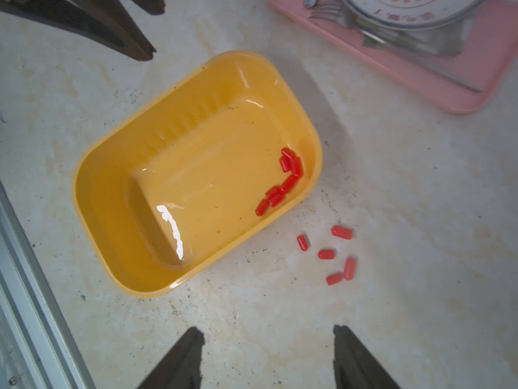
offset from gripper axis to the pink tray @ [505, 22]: right: 28.0 centimetres; up: 15.3 centimetres
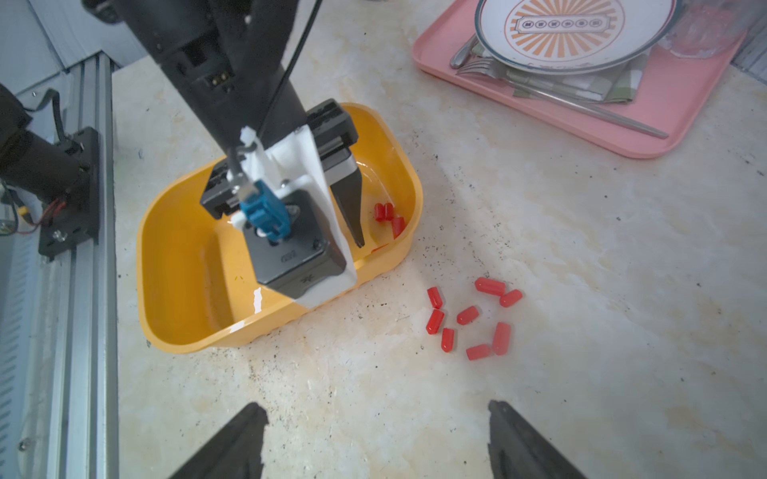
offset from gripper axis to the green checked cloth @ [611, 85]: right: 23.4 centimetres; up: 10.8 centimetres
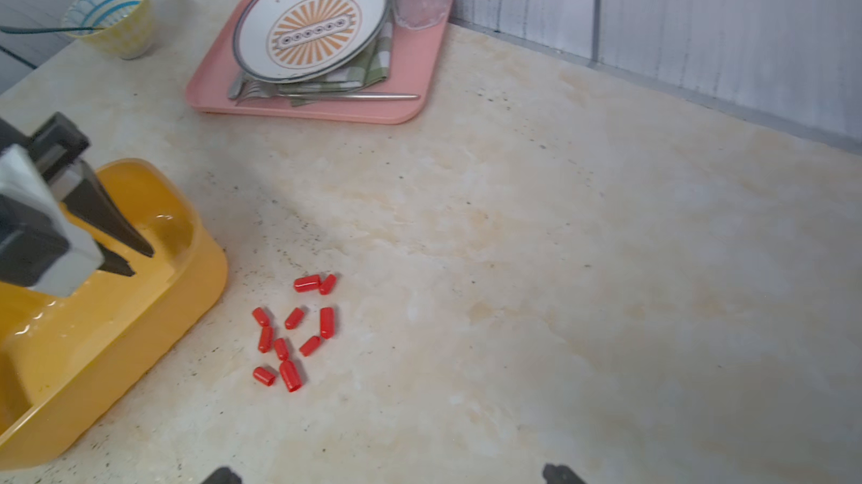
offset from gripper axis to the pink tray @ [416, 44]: right: 2.3 centimetres; up: 11.6 centimetres
